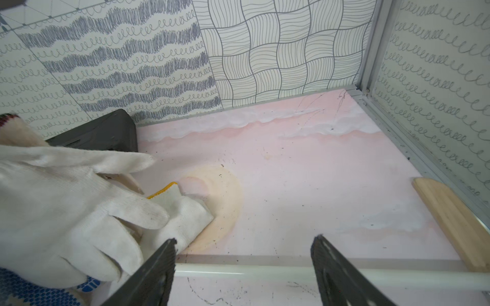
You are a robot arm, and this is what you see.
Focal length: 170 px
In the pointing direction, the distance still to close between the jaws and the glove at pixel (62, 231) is 5.8 cm.
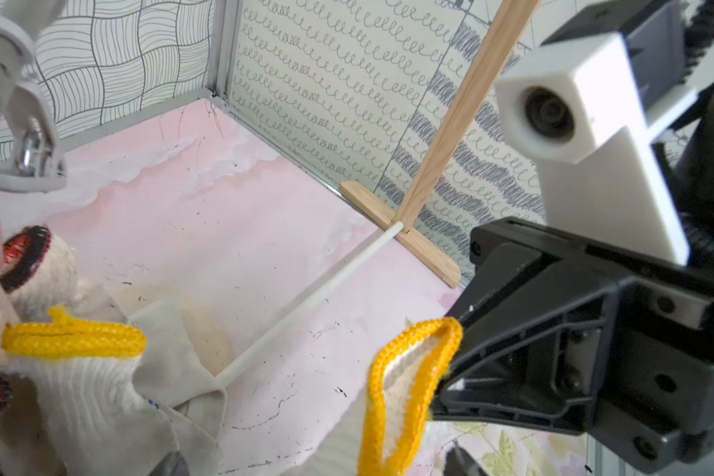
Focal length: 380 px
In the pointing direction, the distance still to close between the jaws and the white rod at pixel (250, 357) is 22.5 cm.
